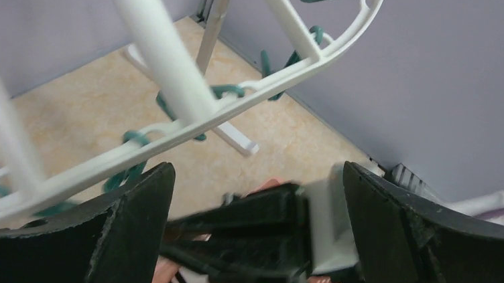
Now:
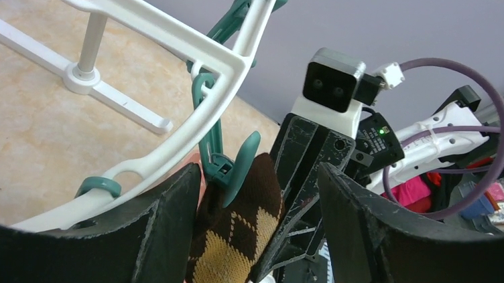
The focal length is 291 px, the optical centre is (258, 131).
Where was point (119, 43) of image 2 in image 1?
[225, 70]
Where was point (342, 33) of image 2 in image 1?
[454, 67]
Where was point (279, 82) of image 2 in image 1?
[375, 115]
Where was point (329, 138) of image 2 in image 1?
moved
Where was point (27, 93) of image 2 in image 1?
[149, 109]
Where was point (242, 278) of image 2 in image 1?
out of view
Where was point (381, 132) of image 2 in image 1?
moved
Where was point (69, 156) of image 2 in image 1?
hidden
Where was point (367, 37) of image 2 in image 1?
[487, 73]
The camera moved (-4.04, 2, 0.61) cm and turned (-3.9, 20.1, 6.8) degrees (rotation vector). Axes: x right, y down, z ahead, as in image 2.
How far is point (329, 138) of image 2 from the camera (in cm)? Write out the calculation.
Match in image 1: it moved, so can't triangulate
Depth by eye ≈ 22.2 cm
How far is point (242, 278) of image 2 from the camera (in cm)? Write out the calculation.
Match in image 1: out of view, so can't triangulate
Depth by eye ≈ 16.0 cm
